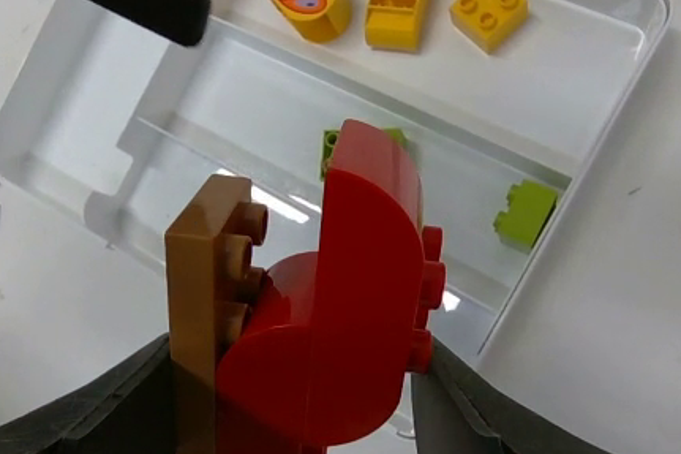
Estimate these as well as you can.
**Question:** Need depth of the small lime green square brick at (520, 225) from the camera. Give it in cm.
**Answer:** 32.2

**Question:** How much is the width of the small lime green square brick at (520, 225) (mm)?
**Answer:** 21

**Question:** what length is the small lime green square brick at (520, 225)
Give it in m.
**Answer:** 0.034

